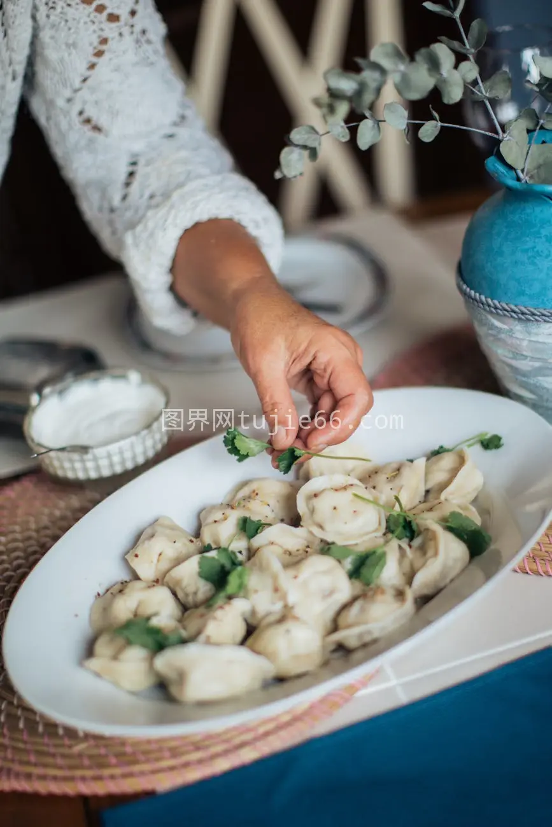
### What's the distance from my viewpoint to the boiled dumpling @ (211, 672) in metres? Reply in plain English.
Depth: 0.630 m.

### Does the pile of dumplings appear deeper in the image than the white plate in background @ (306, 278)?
No.

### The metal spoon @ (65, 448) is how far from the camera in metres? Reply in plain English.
About 0.796 m.

